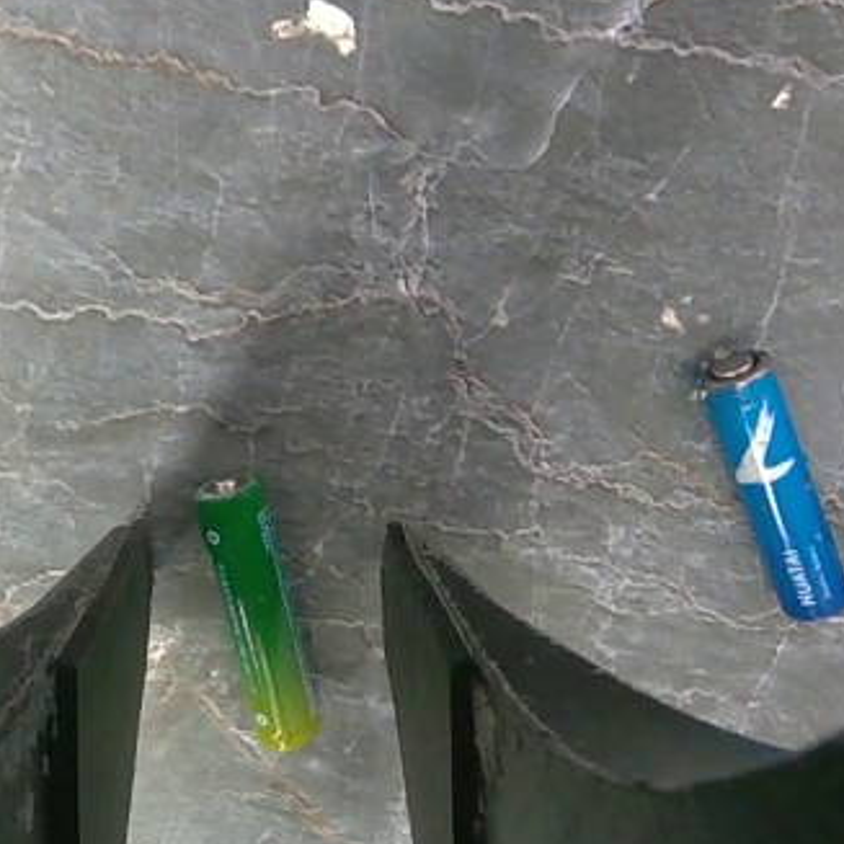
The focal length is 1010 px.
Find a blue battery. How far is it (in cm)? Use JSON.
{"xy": [749, 409], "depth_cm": 14.1}
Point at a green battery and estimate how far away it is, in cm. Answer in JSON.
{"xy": [233, 504], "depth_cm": 14.4}
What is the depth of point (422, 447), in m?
0.15
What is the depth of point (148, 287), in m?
0.14
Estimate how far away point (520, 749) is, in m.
0.07
